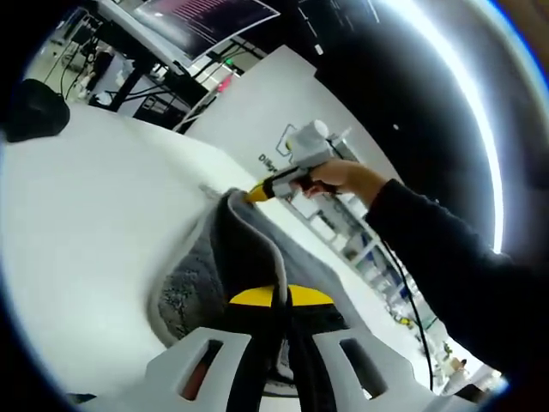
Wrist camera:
[request] How far is the spot at pixel (227, 82) beyond the spot at pixel (137, 254) as seen from the camera?
(1) 288 centimetres
(2) 197 centimetres
(3) 423 centimetres
[reply] 2
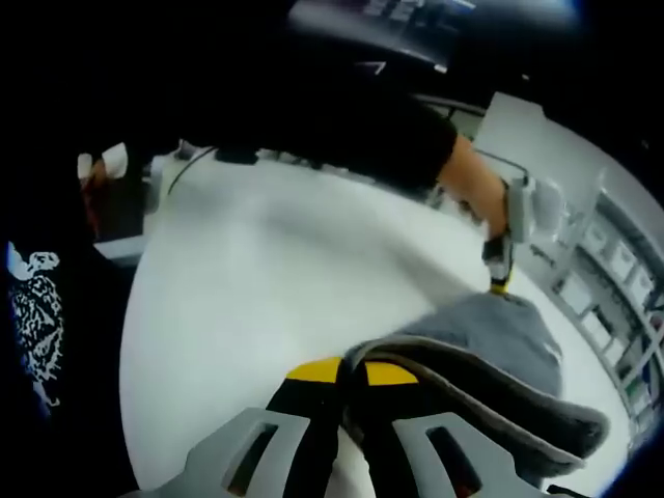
[request] How far is the spot at pixel (257, 163) beyond the spot at pixel (220, 407) as seen from the camera?
(1) 5 centimetres
(2) 18 centimetres
(3) 9 centimetres
(4) 36 centimetres
[reply] 4
